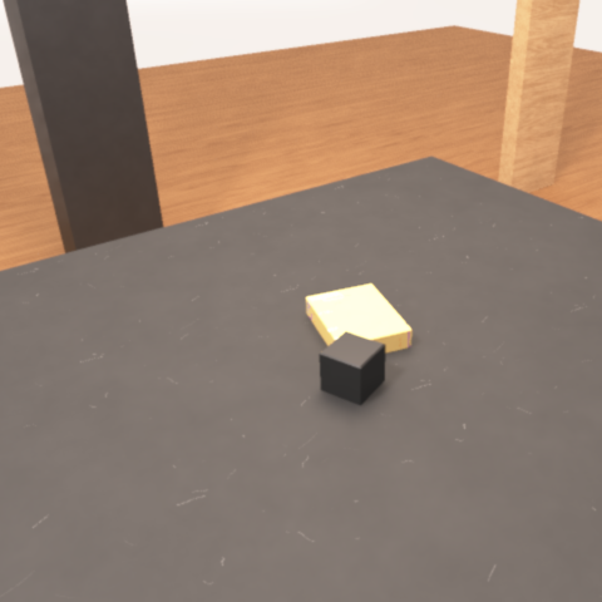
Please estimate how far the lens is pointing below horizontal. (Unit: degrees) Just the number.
30
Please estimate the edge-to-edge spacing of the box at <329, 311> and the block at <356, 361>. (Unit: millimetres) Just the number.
7
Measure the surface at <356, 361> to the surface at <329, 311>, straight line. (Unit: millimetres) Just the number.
134
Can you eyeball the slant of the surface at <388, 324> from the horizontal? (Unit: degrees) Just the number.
0
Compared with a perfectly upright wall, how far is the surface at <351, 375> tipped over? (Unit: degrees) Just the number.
0
